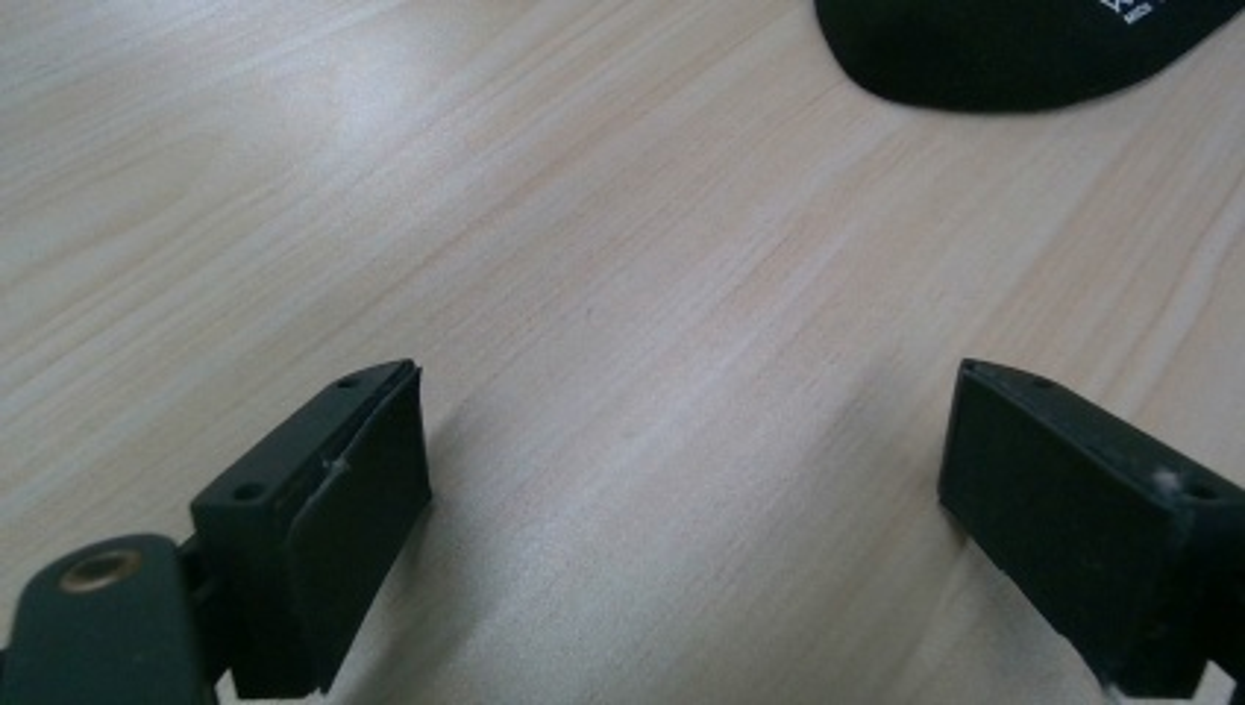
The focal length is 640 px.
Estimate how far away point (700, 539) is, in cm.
10.5
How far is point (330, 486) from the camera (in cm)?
6.6
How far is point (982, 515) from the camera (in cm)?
8.6
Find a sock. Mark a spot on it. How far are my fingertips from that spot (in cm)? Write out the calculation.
Where the fingertips would meet: at (677, 395), depth ≈ 11.4 cm
Sock: at (952, 54), depth ≈ 15.3 cm
Forward = object depth - fingertip depth = 15.3 - 11.4 = 3.9 cm
Right of the fingertips ≈ 7.0 cm
Down from the fingertips ≈ -8.0 cm
Straight-line distance = √(forward² + right² + down²) = √(3.9² + 7.0² + (-8.0)²) = 11.3 cm
